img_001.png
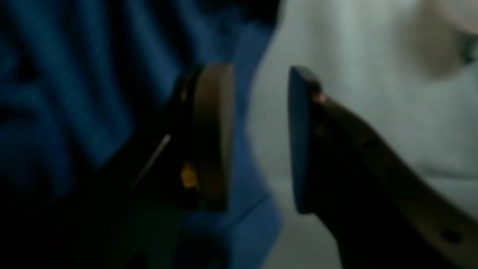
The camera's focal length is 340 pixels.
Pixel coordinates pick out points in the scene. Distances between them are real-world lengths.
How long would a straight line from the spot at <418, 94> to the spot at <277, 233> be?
It's about 18.1 cm.
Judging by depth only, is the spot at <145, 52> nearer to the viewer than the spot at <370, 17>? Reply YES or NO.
YES
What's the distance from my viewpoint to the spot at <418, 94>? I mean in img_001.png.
28.5 cm or so.
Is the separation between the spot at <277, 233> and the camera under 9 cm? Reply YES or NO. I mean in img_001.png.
NO
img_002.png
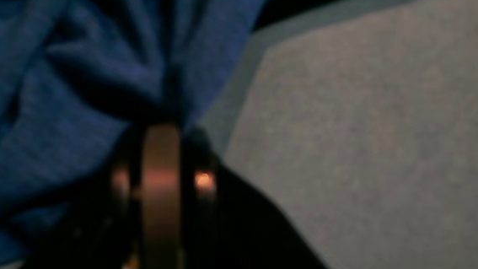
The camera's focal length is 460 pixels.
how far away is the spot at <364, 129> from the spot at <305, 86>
Around 1.8 cm, point to point.
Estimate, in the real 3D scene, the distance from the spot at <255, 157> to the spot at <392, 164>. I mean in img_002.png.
Just about 3.3 cm.
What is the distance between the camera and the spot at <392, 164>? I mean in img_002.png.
About 11.6 cm from the camera.
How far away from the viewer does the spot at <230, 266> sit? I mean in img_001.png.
It's roughly 18.1 cm from the lens.
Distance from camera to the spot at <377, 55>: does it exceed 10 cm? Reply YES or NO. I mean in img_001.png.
YES
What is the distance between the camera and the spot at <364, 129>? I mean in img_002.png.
I'd say 12.0 cm.
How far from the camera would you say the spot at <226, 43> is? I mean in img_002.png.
It's roughly 11.2 cm from the lens.
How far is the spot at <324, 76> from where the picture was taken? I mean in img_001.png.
I'd estimate 25.7 cm.
